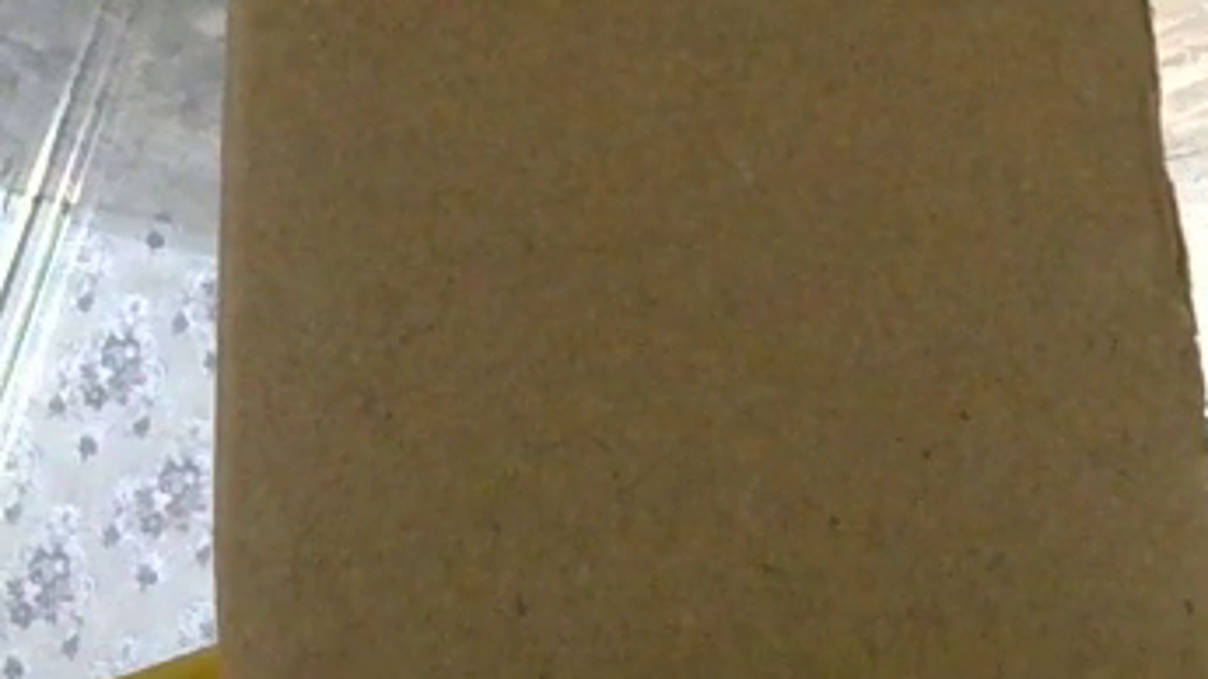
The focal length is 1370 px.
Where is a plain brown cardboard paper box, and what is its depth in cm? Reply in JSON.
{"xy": [730, 614], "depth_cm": 6.8}
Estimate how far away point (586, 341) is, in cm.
7.1
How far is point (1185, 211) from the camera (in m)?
0.396
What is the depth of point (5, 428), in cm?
81.6
